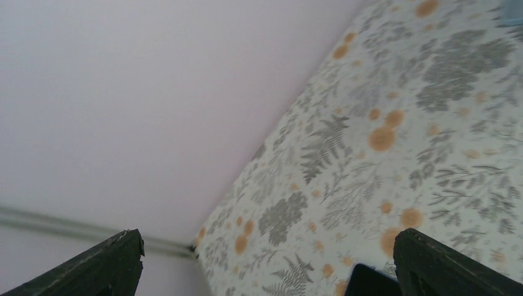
If I want the fingers aimed exactly at the phone located at [369, 283], how do I shift them without going forward, in centimetres? Answer in a sentence.
Answer:
You point straight at the phone located at [369, 283] after moving 14.8 cm to the right and 26.3 cm down.
